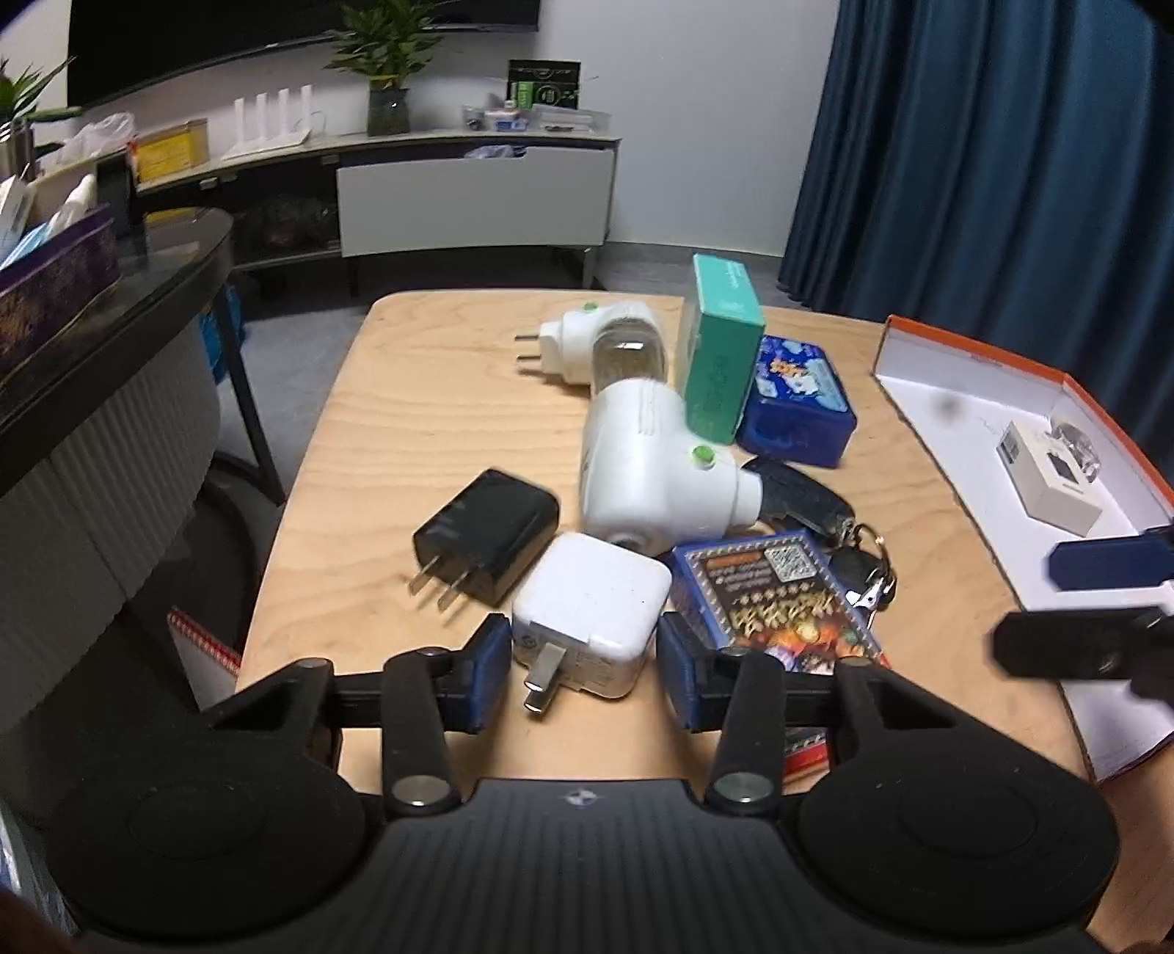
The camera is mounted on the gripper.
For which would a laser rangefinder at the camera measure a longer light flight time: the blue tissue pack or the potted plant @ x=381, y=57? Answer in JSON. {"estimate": "the potted plant"}
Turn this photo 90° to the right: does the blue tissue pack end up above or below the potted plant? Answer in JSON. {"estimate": "below"}
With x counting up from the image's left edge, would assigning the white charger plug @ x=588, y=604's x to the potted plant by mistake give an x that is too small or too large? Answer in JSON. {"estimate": "too large"}
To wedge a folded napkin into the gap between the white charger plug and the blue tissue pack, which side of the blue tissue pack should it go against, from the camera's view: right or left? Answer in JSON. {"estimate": "left"}
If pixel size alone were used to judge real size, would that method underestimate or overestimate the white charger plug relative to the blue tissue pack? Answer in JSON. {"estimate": "overestimate"}
